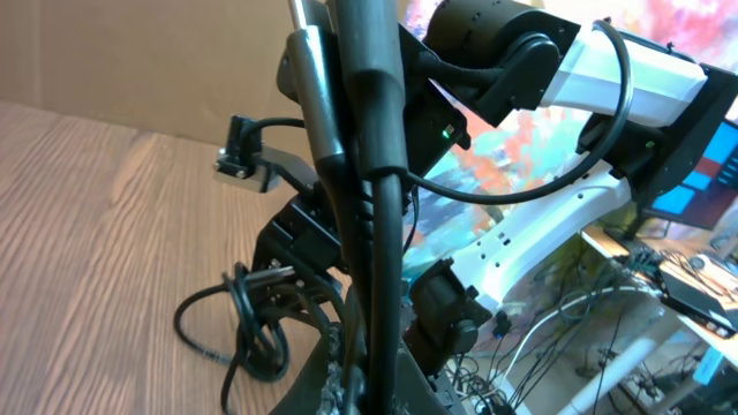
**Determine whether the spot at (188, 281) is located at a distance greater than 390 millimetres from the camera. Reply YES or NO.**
YES

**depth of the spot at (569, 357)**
The camera is 224.5 centimetres from the spot at (569, 357).

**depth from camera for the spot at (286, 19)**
Maybe 72.0 centimetres.

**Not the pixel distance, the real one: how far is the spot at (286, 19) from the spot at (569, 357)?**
Close to 240.6 centimetres.

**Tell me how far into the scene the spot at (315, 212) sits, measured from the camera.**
It's about 26.3 centimetres away.

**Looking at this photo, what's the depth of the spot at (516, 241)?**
About 41.0 centimetres.

